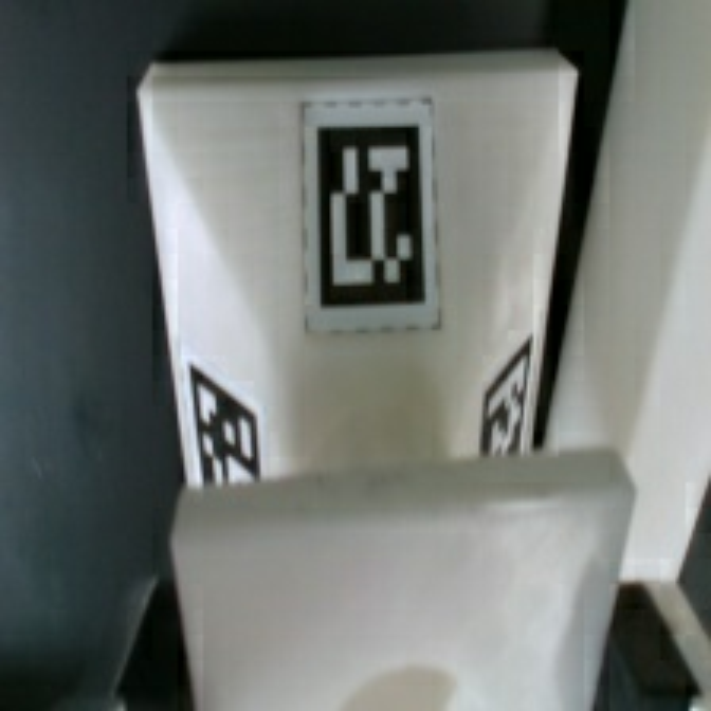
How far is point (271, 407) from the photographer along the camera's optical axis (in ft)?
0.316

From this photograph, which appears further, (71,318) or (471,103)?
(71,318)

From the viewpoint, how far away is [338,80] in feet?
0.296

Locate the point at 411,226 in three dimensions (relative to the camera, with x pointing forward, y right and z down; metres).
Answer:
(0.093, 0.009, -0.013)

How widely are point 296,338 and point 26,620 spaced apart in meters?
0.103

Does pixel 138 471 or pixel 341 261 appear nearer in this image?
pixel 341 261

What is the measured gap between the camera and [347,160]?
91mm

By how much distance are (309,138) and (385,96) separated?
14mm

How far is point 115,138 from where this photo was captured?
0.105m

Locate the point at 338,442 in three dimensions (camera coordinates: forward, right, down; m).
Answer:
(0.096, -0.004, 0.010)

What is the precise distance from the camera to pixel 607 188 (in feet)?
0.370

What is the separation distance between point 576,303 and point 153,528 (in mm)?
114

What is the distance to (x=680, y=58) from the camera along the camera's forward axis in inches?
3.63

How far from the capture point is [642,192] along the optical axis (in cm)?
10.2

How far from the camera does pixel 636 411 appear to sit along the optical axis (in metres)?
0.104

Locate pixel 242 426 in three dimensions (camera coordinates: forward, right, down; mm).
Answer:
(99, -23, 9)

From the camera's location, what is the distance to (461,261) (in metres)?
0.095

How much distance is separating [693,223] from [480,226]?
1.48 inches

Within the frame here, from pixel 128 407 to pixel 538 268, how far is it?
97 mm

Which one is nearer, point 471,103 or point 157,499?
point 471,103

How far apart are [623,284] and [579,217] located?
0.018 metres
